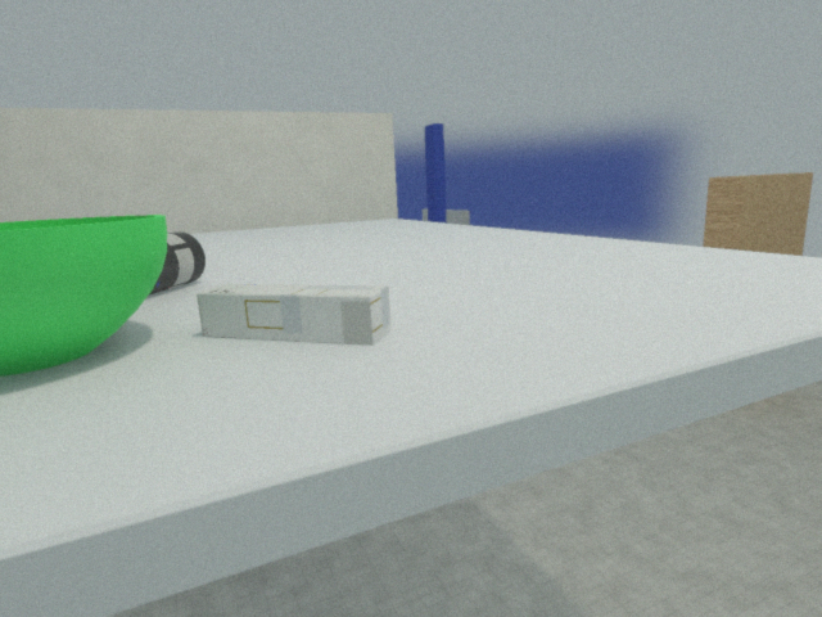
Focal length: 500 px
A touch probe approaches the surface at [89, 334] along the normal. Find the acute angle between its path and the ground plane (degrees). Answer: 49
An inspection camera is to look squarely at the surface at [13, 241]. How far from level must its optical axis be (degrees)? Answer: 3
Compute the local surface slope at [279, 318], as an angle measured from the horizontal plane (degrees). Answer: 90
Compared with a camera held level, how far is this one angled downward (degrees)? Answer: 14
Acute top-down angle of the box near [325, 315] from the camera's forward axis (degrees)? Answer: 72
